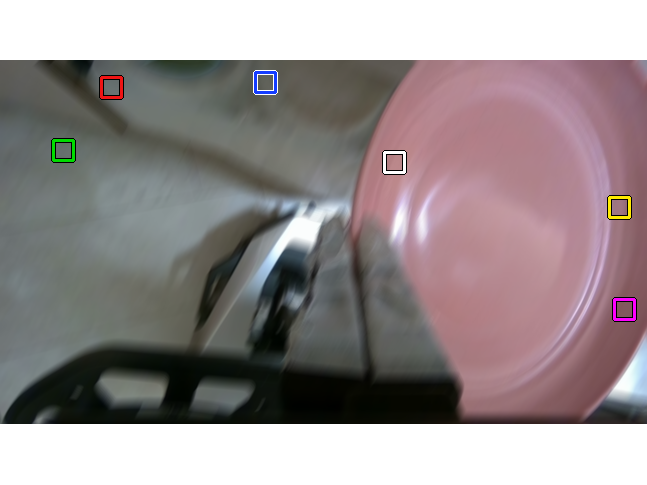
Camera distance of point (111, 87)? about 20.4 inches
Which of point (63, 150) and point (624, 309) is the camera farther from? point (63, 150)
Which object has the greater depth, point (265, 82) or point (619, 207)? point (265, 82)
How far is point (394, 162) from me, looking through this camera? about 5.6 inches
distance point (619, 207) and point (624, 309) about 2.3 inches
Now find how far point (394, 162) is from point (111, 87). about 22.4 inches
